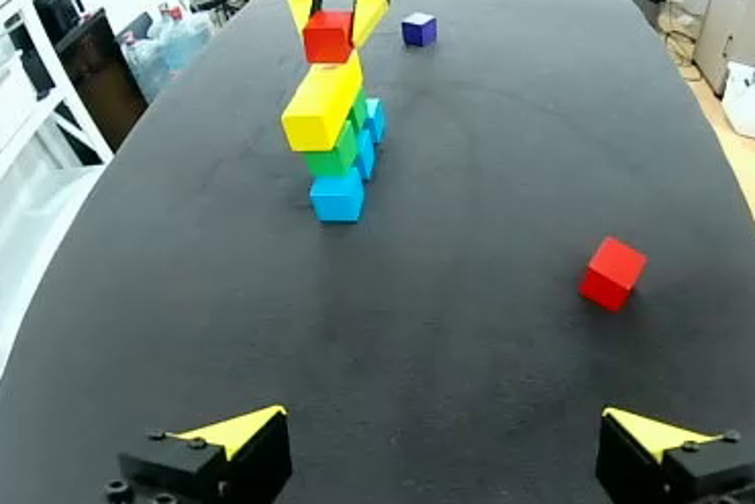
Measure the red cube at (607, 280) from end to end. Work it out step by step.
Physical size ≈ 4.2 cm
Endpoints: (595, 302), (628, 245)
Apparent size = √((628 − 595)² + (302 − 245)²) = 66 px
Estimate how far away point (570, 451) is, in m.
0.216
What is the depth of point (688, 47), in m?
1.989
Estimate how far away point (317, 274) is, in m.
0.293
